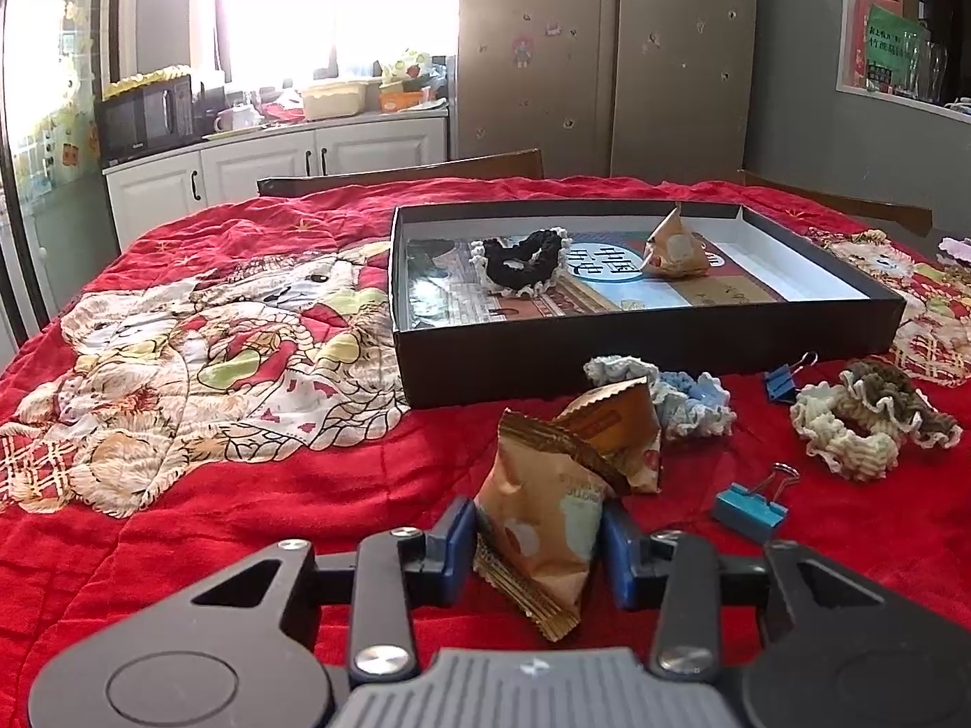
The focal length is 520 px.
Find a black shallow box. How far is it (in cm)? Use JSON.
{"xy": [525, 359], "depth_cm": 23.4}
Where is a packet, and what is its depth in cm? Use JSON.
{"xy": [541, 497], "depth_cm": 13.5}
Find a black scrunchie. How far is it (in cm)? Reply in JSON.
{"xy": [537, 255], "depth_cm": 35.5}
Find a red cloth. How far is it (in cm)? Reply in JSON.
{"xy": [925, 532], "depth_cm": 16.9}
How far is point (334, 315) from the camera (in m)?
0.310
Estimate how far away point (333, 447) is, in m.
0.209
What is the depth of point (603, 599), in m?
0.151
